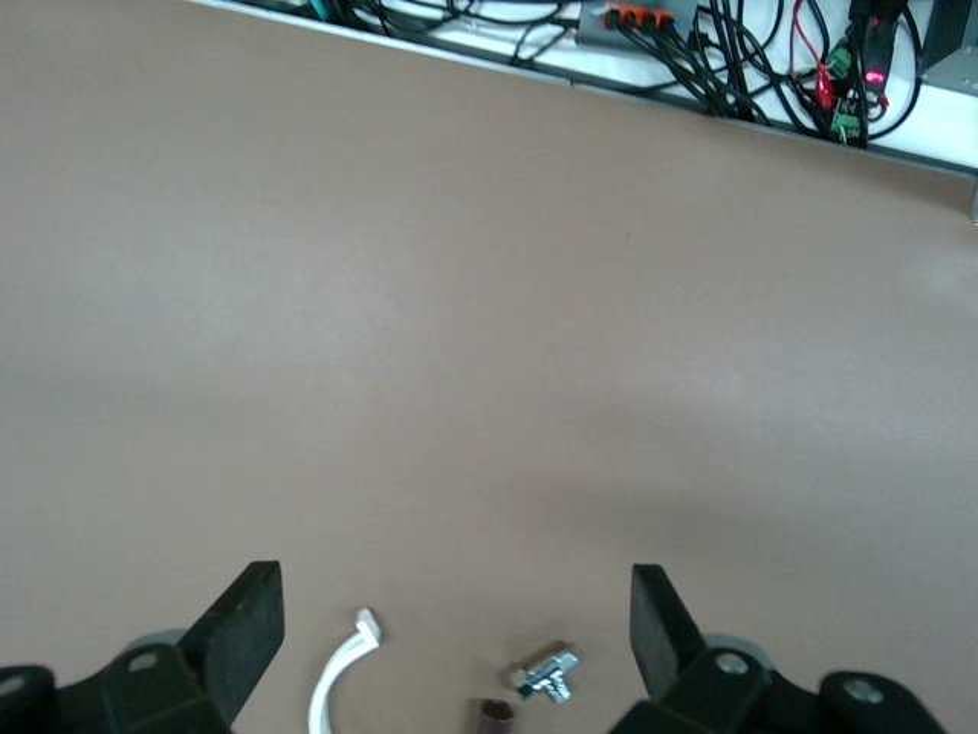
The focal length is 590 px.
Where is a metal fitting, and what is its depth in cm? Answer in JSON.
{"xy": [541, 673], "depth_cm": 51.0}
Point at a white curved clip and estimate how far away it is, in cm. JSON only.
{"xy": [364, 641], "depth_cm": 50.8}
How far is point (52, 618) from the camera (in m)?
0.516
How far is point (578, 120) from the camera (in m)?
0.514
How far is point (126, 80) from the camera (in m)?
0.505
